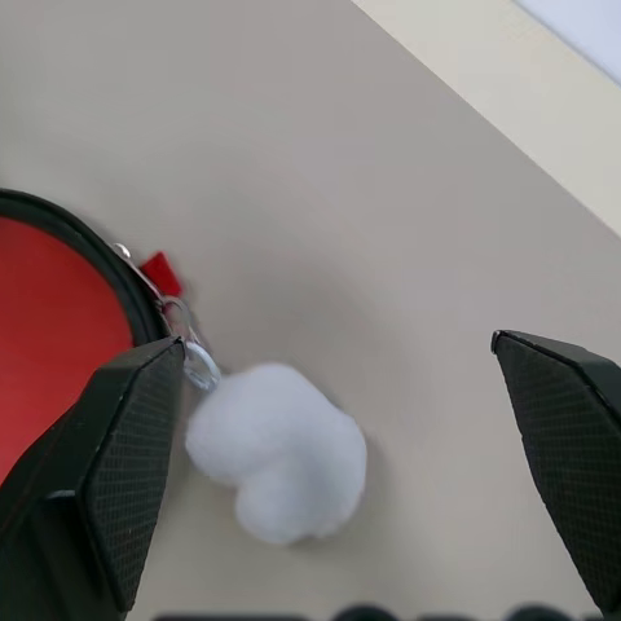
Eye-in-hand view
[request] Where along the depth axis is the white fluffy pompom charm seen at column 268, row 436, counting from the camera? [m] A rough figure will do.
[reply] 0.20 m.
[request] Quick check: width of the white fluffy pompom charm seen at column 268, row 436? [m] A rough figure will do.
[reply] 0.07 m.
